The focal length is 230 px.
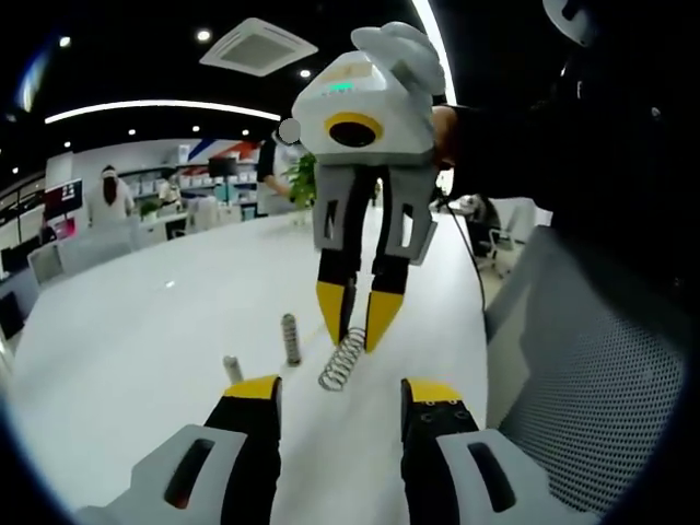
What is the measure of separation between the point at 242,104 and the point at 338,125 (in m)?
4.588

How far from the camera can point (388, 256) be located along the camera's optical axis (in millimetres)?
140

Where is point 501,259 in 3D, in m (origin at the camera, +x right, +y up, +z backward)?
(2.345, 0.162, -2.967)

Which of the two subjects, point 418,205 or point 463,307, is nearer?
point 418,205

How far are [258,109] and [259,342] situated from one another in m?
4.690

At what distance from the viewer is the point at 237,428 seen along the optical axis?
0.061 meters

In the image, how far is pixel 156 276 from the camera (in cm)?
45.5

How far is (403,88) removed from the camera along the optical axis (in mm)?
76

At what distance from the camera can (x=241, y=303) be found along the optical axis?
1.152 feet

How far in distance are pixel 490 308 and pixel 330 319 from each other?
0.996 ft

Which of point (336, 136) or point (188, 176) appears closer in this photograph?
point (336, 136)

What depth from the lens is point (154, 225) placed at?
6.512 ft

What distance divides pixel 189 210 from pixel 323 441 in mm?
3053

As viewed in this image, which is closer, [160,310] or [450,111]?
[450,111]

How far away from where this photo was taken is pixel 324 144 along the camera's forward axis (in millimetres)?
116

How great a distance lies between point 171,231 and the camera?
2275 mm

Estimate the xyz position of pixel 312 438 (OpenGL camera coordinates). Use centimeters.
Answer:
(-2.8, -13.1, -14.5)
